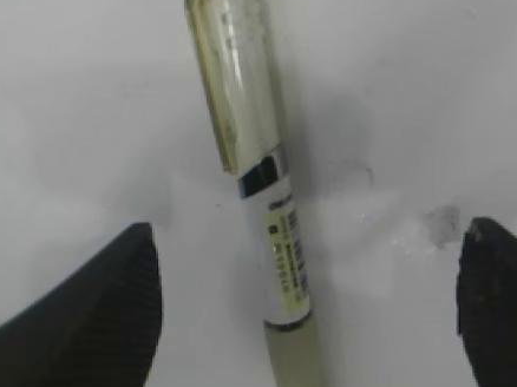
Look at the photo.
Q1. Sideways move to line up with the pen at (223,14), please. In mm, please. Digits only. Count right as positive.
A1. -16

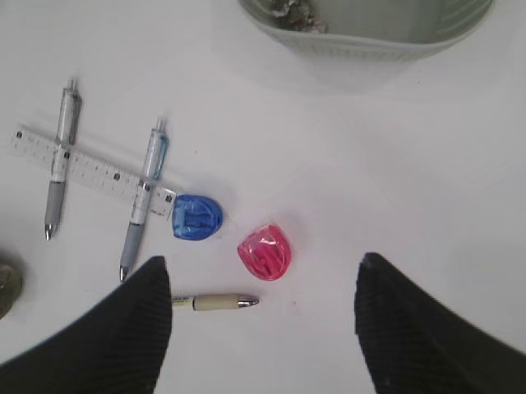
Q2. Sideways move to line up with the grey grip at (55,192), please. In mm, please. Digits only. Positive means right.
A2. -178

